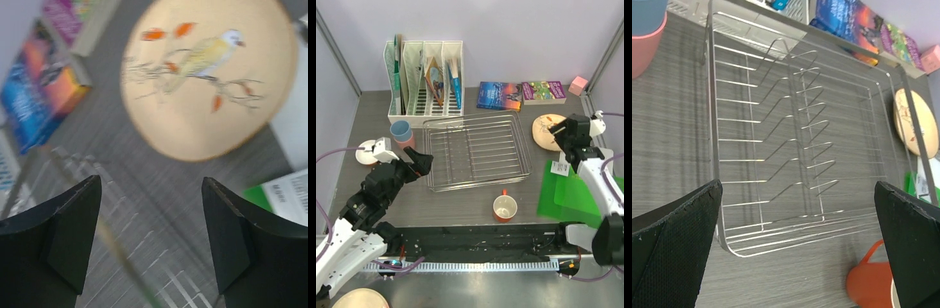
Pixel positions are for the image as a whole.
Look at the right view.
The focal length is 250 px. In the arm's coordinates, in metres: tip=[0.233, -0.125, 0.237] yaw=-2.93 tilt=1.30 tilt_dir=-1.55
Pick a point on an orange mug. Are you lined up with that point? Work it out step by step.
Orange mug: at (872, 282)
Where the gripper would land if it went straight down: (701, 220)
Gap right in the image ≈ 0.242 m
Gap up in the image ≈ -0.083 m
Image right, in the arm's axes = (cos(yaw), sin(yaw)) = (cos(-2.93), sin(-2.93)) = (-0.978, -0.210)
Image up, in the arm's axes = (-sin(yaw), cos(yaw)) = (0.210, -0.978)
Move = gap right · image right + gap up · image up = 0.242 · (-0.978, -0.210) + (-0.083) · (0.210, -0.978) = (-0.254, 0.030) m
New position = tip + move = (0.233, -0.125) + (-0.254, 0.030) = (-0.021, -0.095) m
Distance to move = √((-0.254)² + 0.030²) = 0.256 m
Lined up (within 0.02 m)? 0.256 ≥ 0.02, so no
